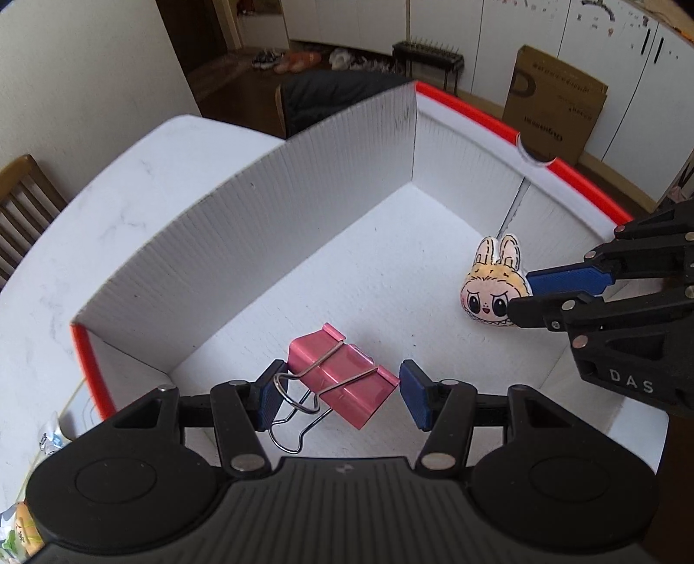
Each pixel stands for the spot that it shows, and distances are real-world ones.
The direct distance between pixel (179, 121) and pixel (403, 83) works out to 0.332 metres.
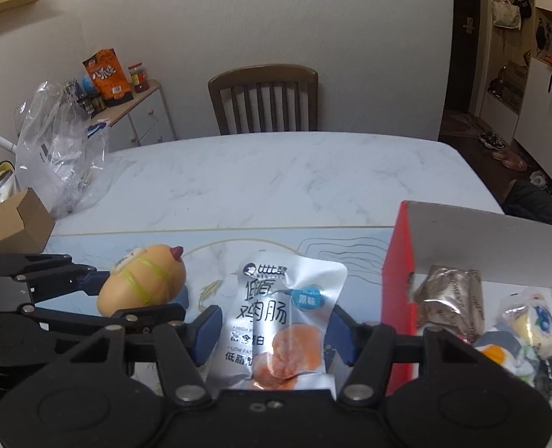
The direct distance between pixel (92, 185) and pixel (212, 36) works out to 0.830 metres.
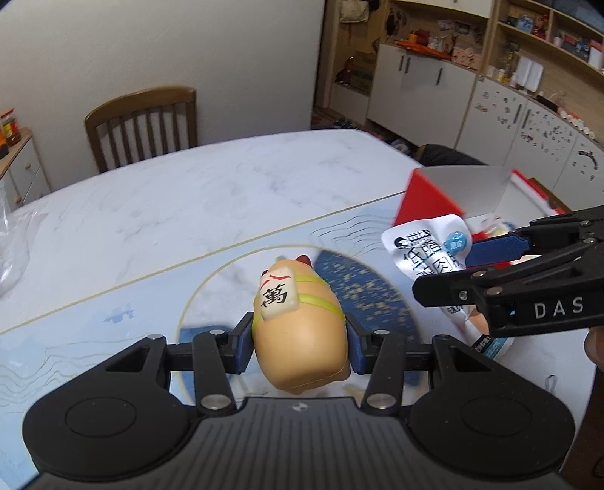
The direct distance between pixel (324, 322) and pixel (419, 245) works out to 0.099 metres.
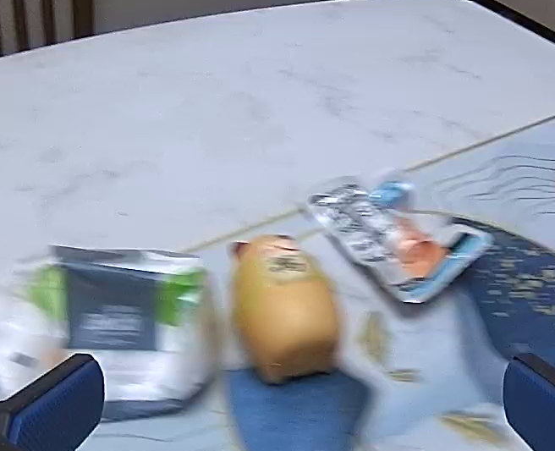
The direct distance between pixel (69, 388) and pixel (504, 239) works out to 0.333 metres.
